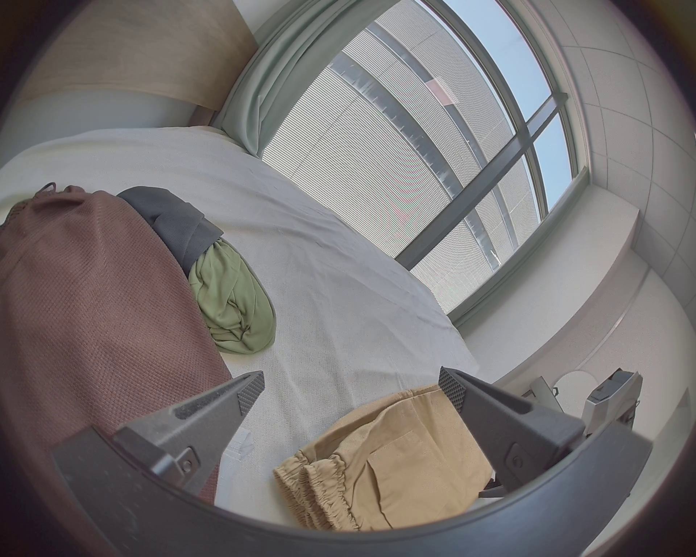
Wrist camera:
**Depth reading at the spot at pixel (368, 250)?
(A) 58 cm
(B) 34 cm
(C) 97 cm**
C

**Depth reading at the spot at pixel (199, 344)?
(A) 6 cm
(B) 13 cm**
B

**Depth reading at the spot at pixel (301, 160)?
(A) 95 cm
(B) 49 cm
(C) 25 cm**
A

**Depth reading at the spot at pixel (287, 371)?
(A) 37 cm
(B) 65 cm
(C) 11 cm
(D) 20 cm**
D

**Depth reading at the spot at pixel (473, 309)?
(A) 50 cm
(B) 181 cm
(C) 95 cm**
B

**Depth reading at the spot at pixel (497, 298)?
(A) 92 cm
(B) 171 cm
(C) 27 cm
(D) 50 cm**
B

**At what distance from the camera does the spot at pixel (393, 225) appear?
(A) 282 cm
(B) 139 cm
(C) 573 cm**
B

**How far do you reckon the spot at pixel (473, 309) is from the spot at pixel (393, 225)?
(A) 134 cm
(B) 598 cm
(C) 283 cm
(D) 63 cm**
A

